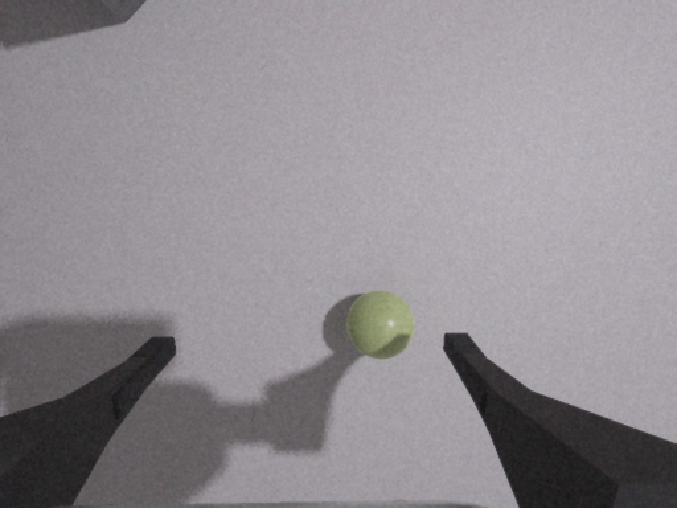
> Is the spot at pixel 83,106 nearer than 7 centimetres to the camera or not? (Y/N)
N
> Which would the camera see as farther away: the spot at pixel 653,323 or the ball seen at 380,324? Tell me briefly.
The spot at pixel 653,323, I'd say.
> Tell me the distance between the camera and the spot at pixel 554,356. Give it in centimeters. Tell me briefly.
Close to 16.5 centimetres.
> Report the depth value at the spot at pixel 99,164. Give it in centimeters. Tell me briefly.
Roughly 17.2 centimetres from the viewpoint.
